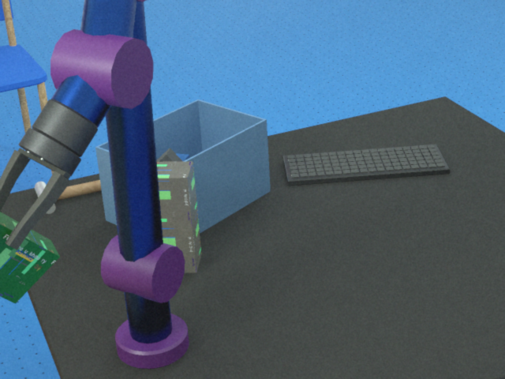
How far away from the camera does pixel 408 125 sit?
2378 mm

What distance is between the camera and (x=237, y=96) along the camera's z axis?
435.7cm

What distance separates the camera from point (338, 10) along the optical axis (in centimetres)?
539.9

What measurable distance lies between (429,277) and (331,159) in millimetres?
502

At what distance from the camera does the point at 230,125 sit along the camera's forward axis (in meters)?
2.110

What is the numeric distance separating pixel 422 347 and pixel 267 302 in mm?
294

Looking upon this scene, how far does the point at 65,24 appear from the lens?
545.5cm

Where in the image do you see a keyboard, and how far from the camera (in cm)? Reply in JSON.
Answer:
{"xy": [364, 164], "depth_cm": 216.5}

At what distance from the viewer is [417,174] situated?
2.134 m

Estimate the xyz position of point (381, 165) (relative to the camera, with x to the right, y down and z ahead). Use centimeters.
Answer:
(28.7, -5.4, 215.7)

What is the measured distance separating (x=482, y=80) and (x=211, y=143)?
8.176 ft

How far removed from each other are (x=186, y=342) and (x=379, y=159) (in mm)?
767

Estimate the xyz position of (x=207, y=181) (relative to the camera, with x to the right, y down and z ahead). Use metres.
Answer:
(-0.091, -0.015, 1.942)

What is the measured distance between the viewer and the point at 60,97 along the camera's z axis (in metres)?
1.247

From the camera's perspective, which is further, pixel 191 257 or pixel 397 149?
pixel 397 149

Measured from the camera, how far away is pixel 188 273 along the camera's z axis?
183.5 centimetres

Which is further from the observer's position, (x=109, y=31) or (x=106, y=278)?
(x=106, y=278)

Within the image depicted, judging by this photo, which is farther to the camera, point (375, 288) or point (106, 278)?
point (375, 288)
